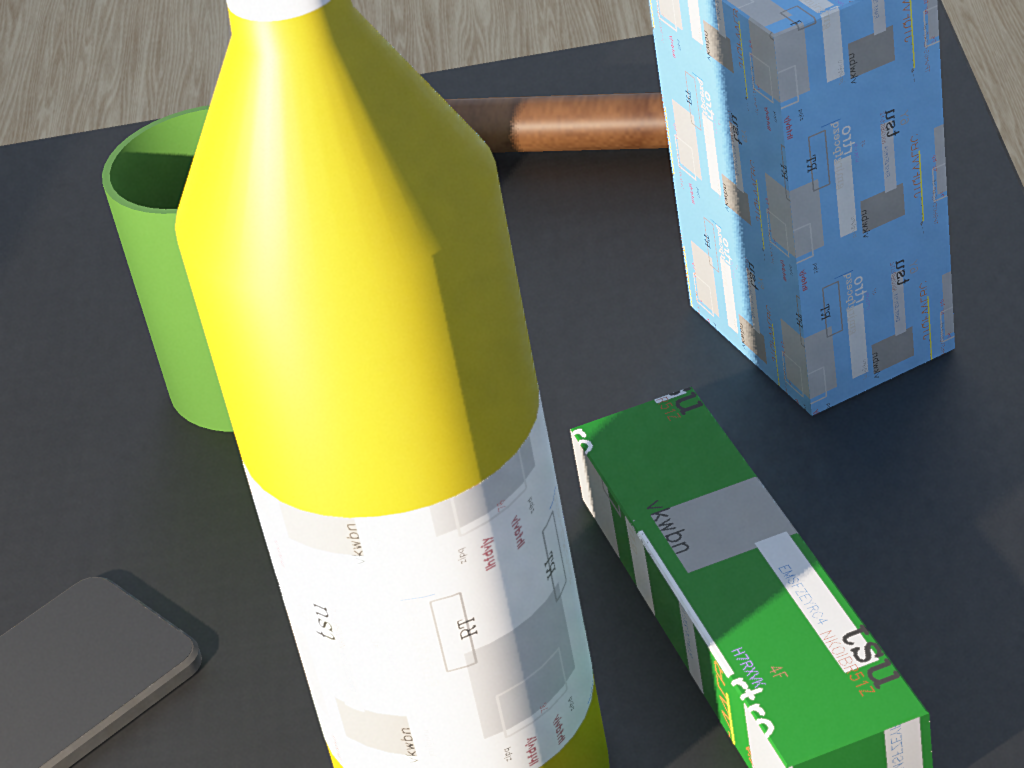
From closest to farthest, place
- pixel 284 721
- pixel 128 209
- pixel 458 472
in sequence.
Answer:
pixel 458 472
pixel 284 721
pixel 128 209

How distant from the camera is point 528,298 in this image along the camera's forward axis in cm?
97.9

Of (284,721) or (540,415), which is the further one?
(284,721)

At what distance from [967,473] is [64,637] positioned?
33.3 centimetres

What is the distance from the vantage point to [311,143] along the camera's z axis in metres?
0.589

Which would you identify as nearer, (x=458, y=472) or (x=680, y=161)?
(x=458, y=472)

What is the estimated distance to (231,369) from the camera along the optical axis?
63.1 centimetres

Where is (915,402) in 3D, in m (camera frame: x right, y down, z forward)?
(0.153, 0.007, 0.887)

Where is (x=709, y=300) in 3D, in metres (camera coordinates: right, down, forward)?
(0.079, -0.033, 0.935)

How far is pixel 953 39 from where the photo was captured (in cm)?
108.8

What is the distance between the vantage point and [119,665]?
0.830m

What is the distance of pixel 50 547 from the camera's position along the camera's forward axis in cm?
90.0

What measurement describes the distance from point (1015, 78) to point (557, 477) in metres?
1.392

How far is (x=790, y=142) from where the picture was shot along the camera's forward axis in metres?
0.815

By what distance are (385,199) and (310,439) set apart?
2.92 inches

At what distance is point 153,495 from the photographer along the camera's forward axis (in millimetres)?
915

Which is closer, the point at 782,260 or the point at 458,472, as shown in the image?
the point at 458,472

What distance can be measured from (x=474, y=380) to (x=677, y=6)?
26.7cm

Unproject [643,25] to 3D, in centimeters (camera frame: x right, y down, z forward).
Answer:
(13.2, -36.0, 234.8)

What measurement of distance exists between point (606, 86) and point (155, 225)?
0.974 ft

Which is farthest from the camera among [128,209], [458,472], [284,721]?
[128,209]

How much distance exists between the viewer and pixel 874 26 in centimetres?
80.7

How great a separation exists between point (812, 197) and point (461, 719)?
24.9 cm
